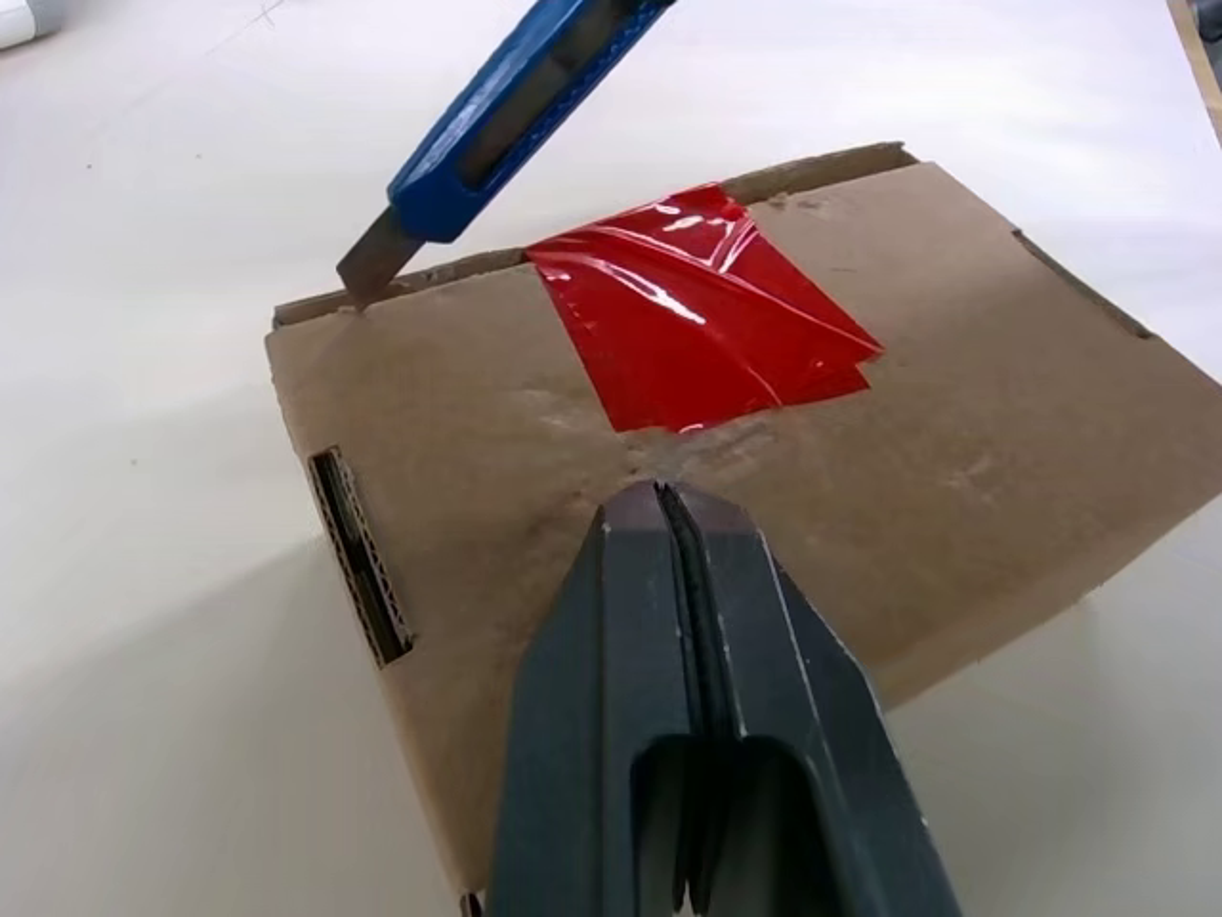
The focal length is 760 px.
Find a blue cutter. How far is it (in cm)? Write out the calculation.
Pixel: (566, 42)
Endpoints: (456, 99), (523, 161)
Span in the image = sqrt((523 - 456)^2 + (161 - 99)^2) = 91 px
Actual span ≈ 1.3 cm
Distance from the camera = focal length * actual span / span in the image = 760 * 1.3 / 91 = 10.9 cm
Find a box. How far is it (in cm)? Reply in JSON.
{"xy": [1028, 438], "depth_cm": 11.5}
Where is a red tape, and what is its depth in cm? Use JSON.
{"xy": [697, 329], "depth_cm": 12.7}
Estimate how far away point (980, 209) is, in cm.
15.1
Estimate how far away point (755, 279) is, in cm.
13.5
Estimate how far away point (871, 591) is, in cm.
9.9
